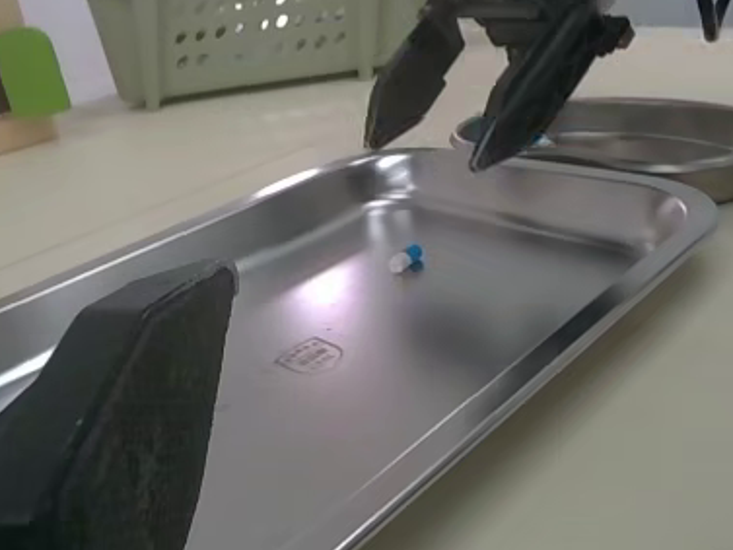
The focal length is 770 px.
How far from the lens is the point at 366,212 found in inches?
15.62

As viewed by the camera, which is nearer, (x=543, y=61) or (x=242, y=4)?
(x=543, y=61)

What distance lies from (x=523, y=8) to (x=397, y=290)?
4.90 inches

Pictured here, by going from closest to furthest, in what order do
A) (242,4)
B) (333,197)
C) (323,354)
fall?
(323,354) → (333,197) → (242,4)

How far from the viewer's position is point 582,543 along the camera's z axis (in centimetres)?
18.4

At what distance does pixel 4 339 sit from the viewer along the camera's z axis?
302mm

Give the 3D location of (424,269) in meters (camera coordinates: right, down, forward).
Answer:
(0.026, -0.003, 0.328)

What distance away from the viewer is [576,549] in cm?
18.2

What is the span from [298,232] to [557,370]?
7.74 inches

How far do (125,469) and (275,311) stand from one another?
0.25m

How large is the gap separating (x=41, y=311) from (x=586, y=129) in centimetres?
31.3

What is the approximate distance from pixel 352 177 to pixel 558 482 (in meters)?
0.23

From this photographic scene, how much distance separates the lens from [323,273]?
344 mm

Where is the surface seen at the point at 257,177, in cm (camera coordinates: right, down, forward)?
(-6.7, -6.2, 48.4)

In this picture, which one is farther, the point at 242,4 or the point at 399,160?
the point at 242,4

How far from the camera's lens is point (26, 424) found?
66 mm

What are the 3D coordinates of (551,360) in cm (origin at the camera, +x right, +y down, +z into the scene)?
(5.2, 2.4, 21.1)

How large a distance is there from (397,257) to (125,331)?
0.859 ft

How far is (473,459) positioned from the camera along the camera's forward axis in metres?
0.22

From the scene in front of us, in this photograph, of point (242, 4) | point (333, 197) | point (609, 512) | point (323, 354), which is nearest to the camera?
point (609, 512)

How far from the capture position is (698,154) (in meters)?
0.39

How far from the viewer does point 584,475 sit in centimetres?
20.4

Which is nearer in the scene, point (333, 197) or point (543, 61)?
point (543, 61)
